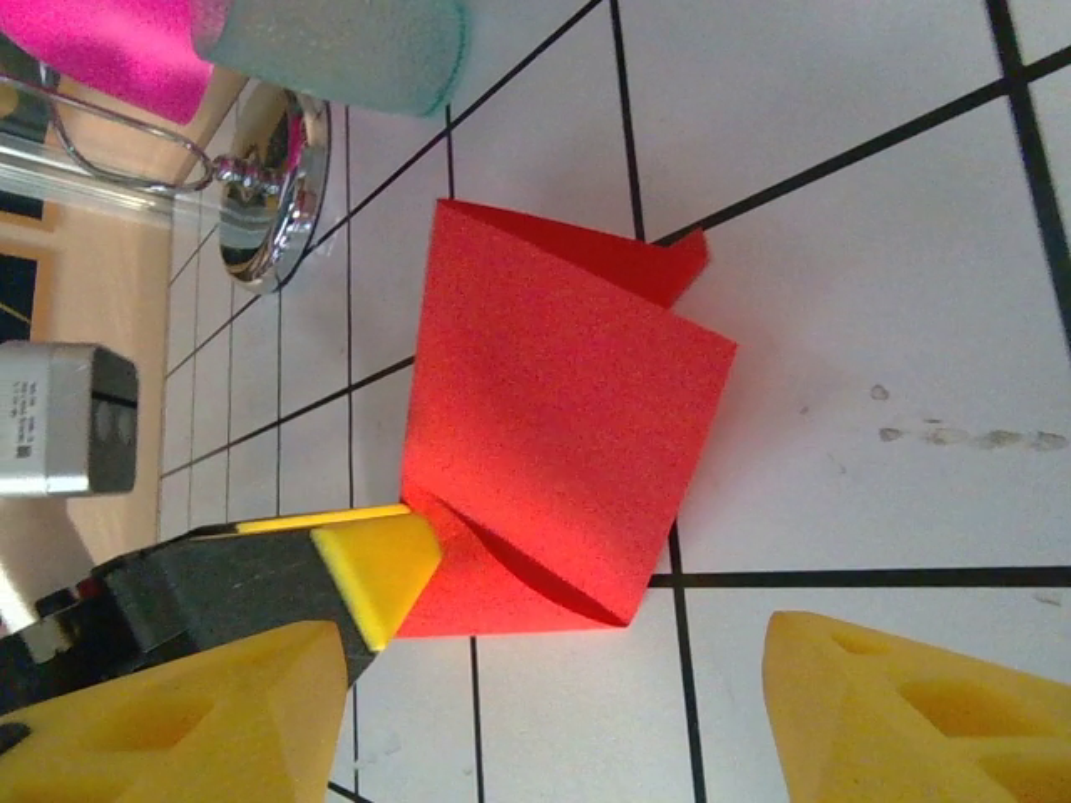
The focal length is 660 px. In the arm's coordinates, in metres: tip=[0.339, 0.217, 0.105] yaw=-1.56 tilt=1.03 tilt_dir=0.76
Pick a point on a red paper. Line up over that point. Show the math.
Red paper: pixel (566, 393)
Where the gripper would land: (847, 607)
Gap right in the picture ≈ -0.058 m
Gap up in the picture ≈ 0.058 m
Picture right, in the arm's axes = (cos(yaw), sin(yaw)) = (cos(-1.56), sin(-1.56)) = (0.011, -1.000)
Picture up, in the arm's axes = (-sin(yaw), cos(yaw)) = (1.000, 0.011)
Move = gap right · picture right + gap up · picture up = -0.058 · (0.011, -1.000) + 0.058 · (1.000, 0.011) = (0.057, 0.059) m
New position = tip + move = (0.339, 0.217) + (0.057, 0.059) = (0.396, 0.276) m
Distance to move = √(0.057² + 0.059²) = 0.082 m
Lined up before the move (within 0.02 m)? 0.082 ≥ 0.02, so no
